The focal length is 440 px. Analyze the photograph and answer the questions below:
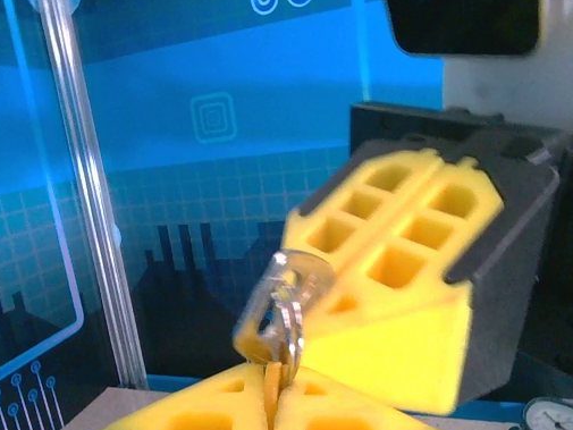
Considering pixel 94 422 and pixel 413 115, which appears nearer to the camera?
pixel 413 115

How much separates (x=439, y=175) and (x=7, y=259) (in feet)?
2.308

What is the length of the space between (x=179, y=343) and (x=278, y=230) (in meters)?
0.313

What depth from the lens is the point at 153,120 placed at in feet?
2.440

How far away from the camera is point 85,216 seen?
2.571ft

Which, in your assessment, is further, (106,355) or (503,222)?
(106,355)

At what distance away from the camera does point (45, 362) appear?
0.692 meters

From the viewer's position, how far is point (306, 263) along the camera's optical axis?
9.0 cm

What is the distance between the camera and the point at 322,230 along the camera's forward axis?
0.366ft

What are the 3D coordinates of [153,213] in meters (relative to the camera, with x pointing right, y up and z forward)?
(-0.240, 0.002, 0.786)

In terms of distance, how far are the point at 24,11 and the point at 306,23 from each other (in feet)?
1.498

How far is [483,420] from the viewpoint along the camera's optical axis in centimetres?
63.9

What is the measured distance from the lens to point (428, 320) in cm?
8.5

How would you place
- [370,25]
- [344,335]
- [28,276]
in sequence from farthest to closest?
[28,276] > [370,25] > [344,335]

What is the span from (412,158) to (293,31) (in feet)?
1.926

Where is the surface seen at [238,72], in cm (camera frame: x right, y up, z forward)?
(-7.4, 22.0, 68.4)

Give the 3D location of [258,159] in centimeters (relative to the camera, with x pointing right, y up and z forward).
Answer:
(-4.6, 8.8, 70.8)

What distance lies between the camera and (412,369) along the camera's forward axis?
90 millimetres

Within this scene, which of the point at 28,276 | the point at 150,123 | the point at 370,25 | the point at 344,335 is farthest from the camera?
the point at 150,123

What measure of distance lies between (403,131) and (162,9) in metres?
0.667

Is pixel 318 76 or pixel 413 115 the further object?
pixel 318 76

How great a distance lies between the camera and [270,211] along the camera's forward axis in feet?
2.369
